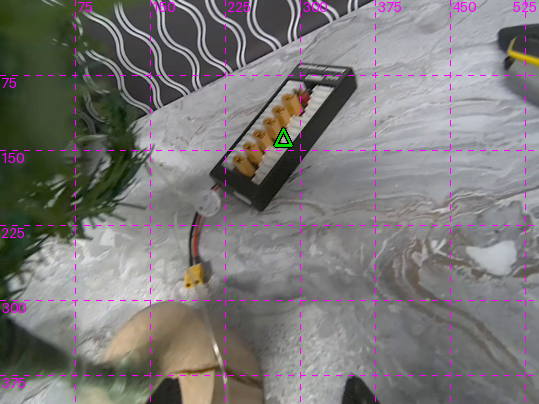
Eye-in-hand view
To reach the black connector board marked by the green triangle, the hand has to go right.
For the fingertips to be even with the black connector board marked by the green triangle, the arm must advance 215 mm.
